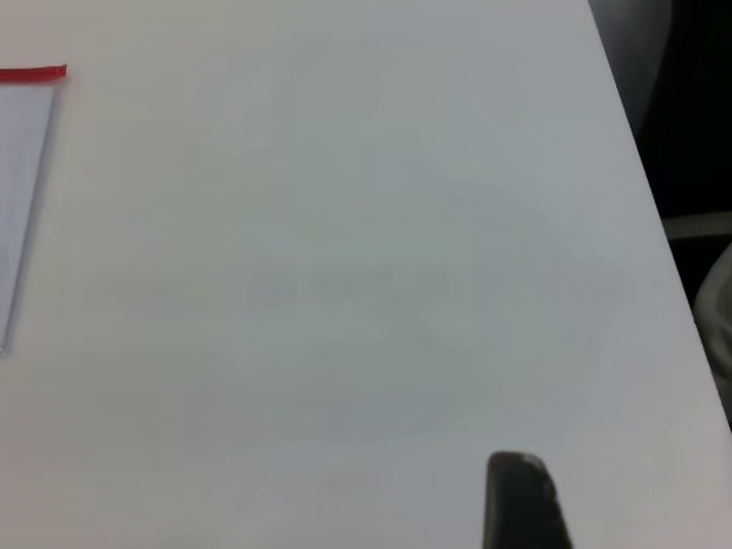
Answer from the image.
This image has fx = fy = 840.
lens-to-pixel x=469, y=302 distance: 54.3 cm
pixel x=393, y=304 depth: 53.8 cm
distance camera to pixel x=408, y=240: 56.6 cm
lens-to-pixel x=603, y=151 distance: 62.2 cm
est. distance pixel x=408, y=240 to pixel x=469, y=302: 6.1 cm
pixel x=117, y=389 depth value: 49.2 cm
